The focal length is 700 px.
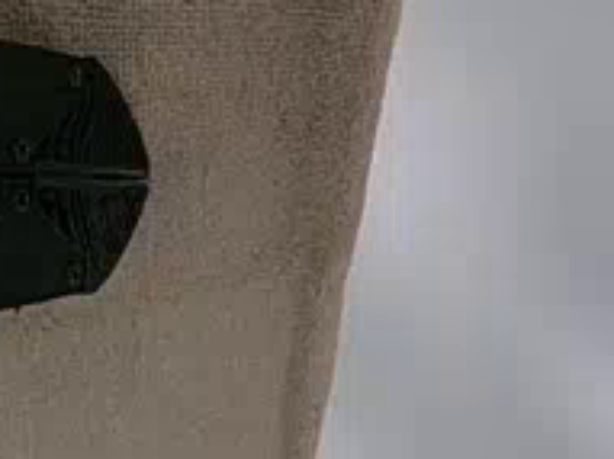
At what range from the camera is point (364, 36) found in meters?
0.21

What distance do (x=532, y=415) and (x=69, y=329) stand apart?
312 mm

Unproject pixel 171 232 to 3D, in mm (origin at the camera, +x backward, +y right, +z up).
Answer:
(-227, -42, -1)

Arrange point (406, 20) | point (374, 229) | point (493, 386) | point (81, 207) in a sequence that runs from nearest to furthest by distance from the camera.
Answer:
point (81, 207)
point (406, 20)
point (374, 229)
point (493, 386)

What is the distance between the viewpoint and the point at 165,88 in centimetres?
19.9

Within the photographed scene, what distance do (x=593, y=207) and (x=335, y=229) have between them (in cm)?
15.9

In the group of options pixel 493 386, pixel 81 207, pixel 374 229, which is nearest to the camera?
pixel 81 207

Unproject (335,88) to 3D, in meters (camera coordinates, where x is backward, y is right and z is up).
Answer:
(-0.221, 0.010, 0.046)

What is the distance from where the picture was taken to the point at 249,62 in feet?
0.68

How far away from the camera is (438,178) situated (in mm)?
269

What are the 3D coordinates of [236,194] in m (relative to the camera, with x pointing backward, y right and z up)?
(-0.230, -0.022, 0.012)

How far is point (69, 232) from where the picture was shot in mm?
169

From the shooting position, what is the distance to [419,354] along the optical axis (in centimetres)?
33.3

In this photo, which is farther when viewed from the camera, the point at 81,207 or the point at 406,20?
the point at 406,20

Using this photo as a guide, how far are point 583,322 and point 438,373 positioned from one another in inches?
4.43

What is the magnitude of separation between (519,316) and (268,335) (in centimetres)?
15.4

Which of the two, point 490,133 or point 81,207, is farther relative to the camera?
point 490,133

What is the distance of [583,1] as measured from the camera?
25.4 cm

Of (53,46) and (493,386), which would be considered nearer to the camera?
(53,46)

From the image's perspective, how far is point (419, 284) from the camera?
0.30 metres

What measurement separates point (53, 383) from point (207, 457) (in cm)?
8.2

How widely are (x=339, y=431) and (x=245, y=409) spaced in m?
0.06

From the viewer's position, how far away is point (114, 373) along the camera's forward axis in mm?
249
